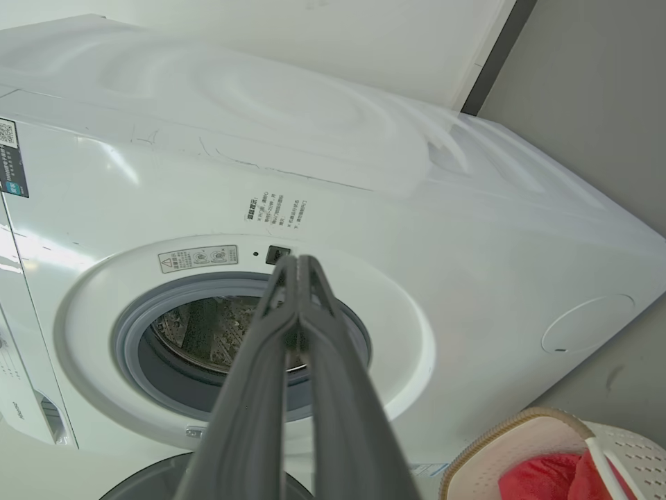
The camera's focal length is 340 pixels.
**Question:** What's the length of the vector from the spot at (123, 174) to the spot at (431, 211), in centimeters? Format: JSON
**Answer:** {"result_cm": 26.4}

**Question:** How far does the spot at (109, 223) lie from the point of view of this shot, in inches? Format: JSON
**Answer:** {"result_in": 11.1}

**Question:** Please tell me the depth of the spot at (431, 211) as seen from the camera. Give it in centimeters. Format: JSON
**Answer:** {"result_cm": 31.6}

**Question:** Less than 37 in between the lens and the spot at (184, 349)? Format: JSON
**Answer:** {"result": true}

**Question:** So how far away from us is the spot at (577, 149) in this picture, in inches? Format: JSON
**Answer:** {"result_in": 24.4}

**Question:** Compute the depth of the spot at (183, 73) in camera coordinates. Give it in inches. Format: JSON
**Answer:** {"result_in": 16.5}

